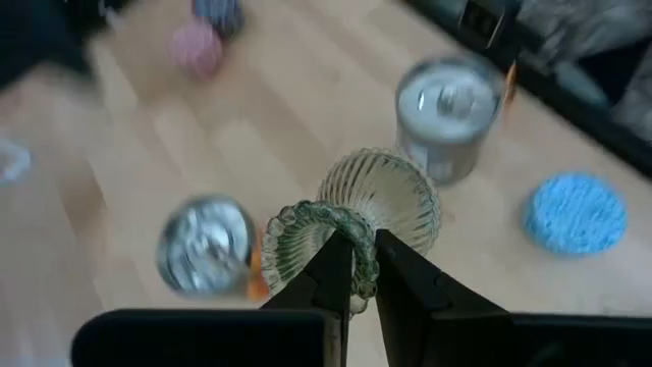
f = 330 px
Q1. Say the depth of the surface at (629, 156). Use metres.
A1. 0.295

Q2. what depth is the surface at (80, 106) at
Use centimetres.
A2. 45.3

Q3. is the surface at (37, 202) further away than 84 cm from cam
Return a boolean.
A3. false

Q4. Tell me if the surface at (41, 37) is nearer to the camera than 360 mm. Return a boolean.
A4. false

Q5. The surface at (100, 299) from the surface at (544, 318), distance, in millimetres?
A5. 419

